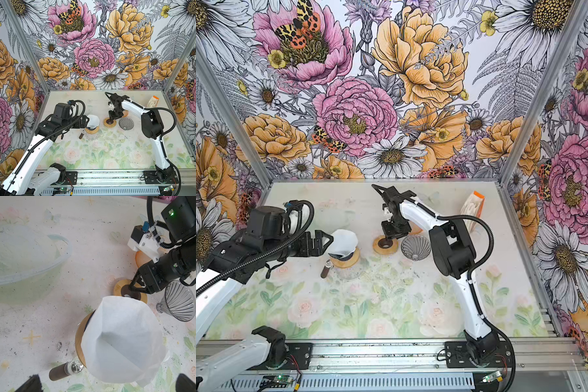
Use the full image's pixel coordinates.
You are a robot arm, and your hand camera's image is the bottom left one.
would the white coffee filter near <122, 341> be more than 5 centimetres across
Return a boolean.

True

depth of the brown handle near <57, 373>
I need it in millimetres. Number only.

242

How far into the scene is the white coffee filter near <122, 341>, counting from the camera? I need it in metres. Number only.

0.223

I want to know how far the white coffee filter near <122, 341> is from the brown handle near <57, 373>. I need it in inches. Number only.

5.0

